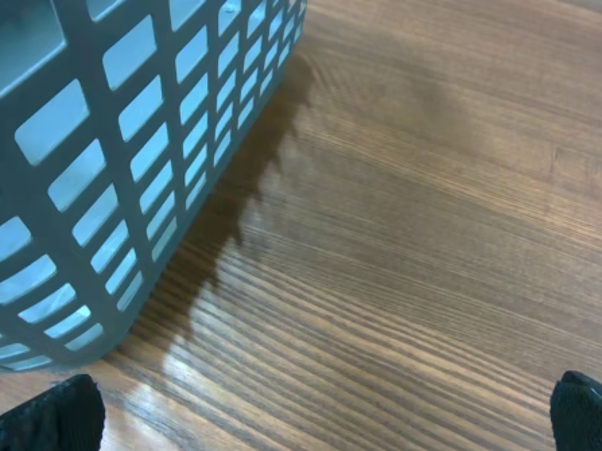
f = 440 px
gap between jaw tips and the grey lattice basket @ x=39, y=174? Use cm.

10.0

